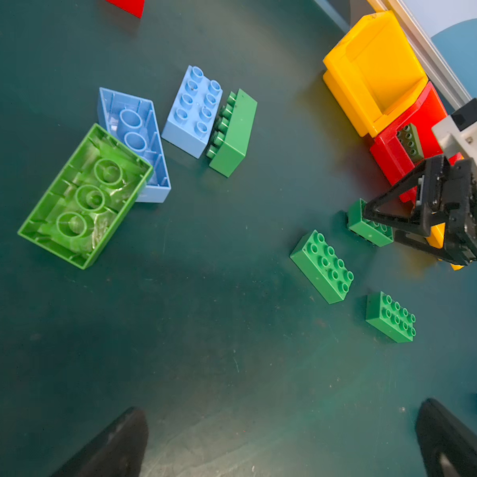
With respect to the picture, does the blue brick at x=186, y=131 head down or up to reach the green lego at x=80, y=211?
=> down
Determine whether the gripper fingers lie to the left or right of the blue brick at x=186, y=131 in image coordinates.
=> right
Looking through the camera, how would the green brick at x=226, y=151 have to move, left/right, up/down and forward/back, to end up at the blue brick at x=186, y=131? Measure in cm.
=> left: 2.8 / up: 1.0 / back: 1.0
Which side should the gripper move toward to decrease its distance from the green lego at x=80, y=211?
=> left
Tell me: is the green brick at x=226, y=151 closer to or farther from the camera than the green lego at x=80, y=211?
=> farther
